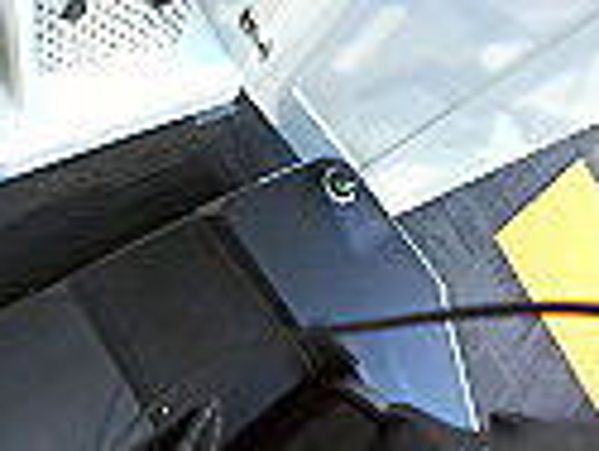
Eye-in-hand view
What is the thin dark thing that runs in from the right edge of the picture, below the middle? It looks like a black cable or cord.
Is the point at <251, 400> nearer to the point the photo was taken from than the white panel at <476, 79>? yes
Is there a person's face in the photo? No, there isn't.
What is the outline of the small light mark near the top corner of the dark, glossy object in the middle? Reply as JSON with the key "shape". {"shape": "round"}
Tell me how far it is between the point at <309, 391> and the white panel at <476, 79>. about 17.2 in
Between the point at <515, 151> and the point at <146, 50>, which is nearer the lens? the point at <515, 151>
